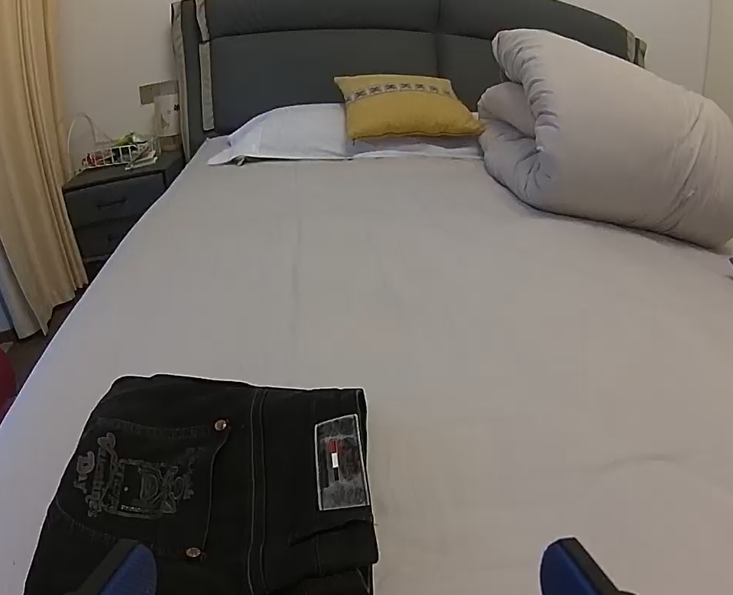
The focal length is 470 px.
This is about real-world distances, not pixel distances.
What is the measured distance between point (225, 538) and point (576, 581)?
23.9 cm

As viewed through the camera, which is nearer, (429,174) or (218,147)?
(429,174)

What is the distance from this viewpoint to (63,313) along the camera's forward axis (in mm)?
1578

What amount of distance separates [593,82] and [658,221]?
0.34m

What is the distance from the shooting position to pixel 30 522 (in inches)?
10.97

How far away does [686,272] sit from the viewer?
77.4 centimetres

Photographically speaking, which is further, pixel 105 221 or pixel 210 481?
pixel 105 221

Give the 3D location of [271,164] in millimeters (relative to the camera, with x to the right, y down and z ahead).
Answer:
(-265, -394, 1309)

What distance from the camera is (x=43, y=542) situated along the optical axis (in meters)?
0.22

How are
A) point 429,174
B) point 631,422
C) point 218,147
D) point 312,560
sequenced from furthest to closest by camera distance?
point 218,147
point 429,174
point 631,422
point 312,560

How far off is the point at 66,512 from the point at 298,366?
27.1 centimetres

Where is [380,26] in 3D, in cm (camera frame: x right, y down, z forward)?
(7.0, -114.2, 171.7)

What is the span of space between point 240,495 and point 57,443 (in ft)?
0.72

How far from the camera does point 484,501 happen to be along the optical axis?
1.056 ft

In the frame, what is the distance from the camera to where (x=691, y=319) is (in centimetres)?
60.4

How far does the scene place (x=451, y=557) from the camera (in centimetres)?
27.8

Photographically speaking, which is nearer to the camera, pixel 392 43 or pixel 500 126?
pixel 500 126

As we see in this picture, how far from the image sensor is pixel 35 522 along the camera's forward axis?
0.28 metres

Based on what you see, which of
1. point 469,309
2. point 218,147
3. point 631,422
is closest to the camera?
point 631,422

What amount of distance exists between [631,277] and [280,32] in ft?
5.23

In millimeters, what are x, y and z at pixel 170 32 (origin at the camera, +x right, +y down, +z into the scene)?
(-794, -1196, 1669)

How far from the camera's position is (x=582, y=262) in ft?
2.45

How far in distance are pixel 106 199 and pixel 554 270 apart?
1.61 meters
